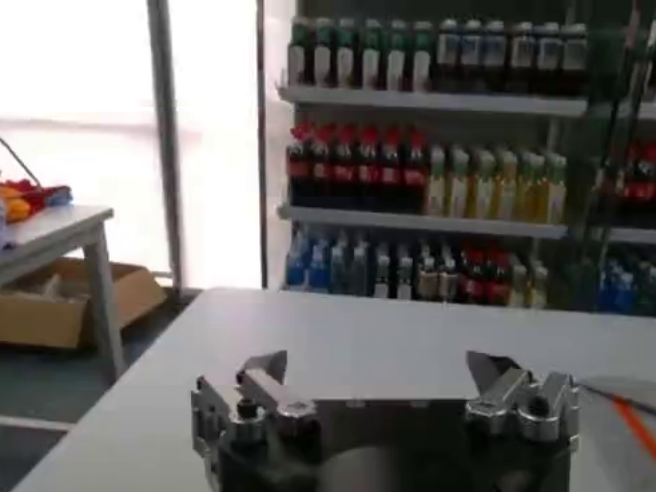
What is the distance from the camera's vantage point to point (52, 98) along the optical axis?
82.56 inches

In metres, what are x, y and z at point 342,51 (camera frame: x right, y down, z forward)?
(0.044, -0.562, 1.280)

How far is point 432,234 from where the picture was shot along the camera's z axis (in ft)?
5.21

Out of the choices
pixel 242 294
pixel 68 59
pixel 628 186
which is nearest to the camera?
pixel 242 294

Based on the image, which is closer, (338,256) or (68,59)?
(338,256)

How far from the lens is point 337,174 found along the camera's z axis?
135.7 centimetres

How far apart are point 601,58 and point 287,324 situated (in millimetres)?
1165

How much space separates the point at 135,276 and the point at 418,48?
59.83 inches

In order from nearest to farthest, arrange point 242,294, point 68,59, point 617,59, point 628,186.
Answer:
point 242,294, point 617,59, point 628,186, point 68,59

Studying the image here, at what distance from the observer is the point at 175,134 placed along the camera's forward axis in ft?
6.68

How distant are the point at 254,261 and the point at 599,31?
1.63m

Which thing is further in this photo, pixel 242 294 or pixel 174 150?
pixel 174 150

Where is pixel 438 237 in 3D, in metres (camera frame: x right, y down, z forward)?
(0.403, -0.031, 1.579)

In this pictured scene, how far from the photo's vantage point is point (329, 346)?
1.715ft

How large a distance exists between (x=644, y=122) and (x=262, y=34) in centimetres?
131.2

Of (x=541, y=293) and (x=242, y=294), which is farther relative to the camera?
(x=541, y=293)

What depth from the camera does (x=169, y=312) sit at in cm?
219.0

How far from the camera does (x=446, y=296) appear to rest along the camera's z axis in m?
1.41

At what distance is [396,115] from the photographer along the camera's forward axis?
1.59 m

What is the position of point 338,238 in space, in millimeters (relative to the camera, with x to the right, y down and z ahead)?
(40, -25, 1548)

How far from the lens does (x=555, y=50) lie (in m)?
1.22

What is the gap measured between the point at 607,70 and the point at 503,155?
0.34 meters

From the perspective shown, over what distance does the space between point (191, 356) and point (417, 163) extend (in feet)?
3.29
